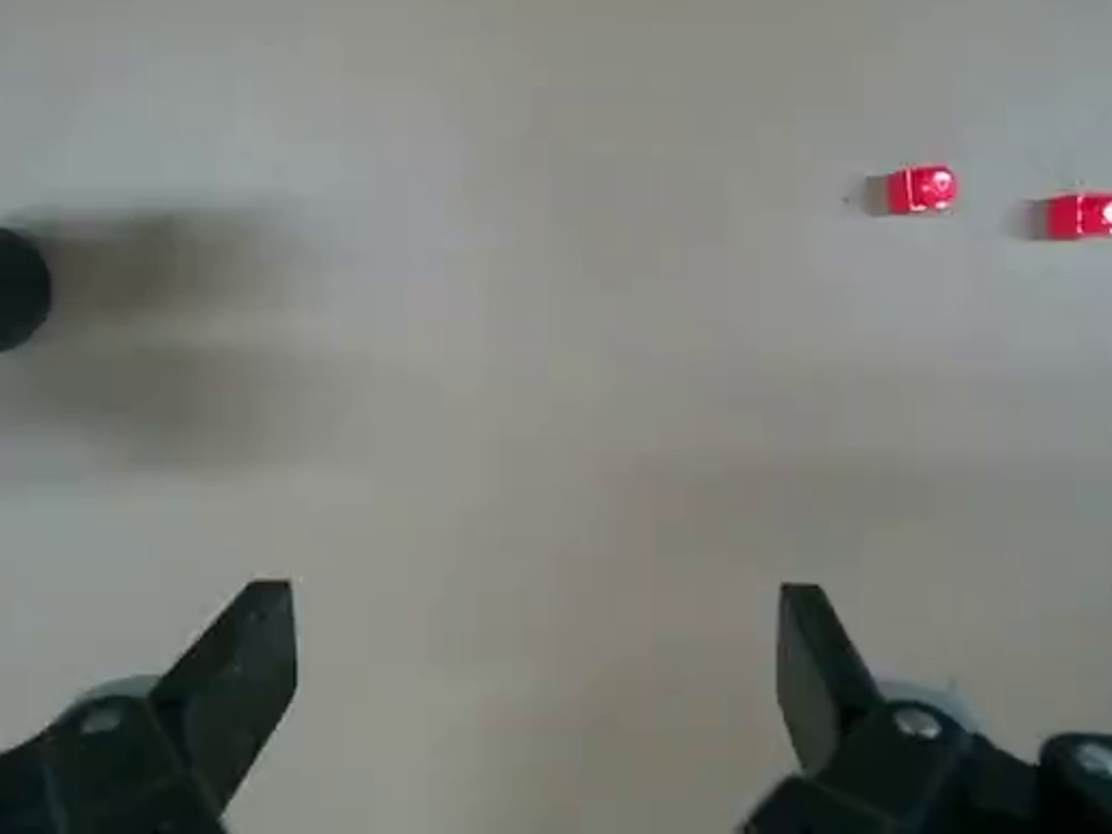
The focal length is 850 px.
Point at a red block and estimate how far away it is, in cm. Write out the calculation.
Position in the image: (926, 187)
Edge pixels: (887, 190), (956, 190)
Span in the image = 956 - 887 = 69 px
Physical span ≈ 4.9 cm
Depth = focal length × physical span / span in the image = 850 × 4.9 / 69 = 60.4 cm
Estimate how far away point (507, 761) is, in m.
0.656
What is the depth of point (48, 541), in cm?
63.2
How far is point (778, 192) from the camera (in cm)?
64.0
